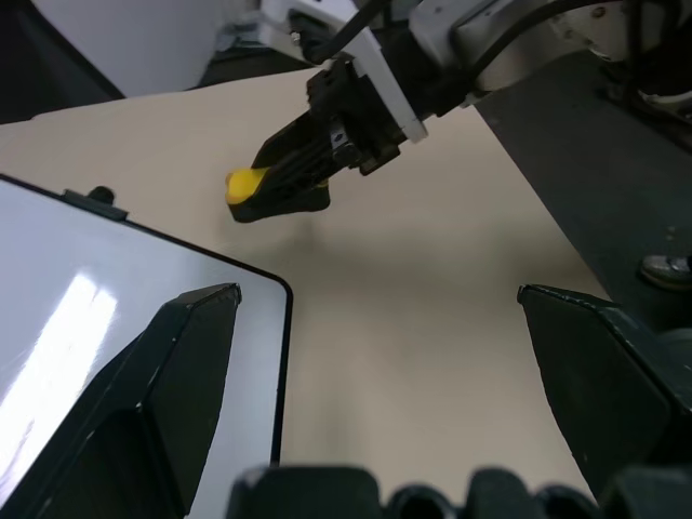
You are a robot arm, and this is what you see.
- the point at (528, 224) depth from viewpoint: 12.6 inches
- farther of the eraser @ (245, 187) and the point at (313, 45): the eraser @ (245, 187)
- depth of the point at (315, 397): 9.1 inches
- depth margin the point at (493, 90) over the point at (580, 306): 5.8 inches
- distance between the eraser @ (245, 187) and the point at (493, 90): 6.2 inches
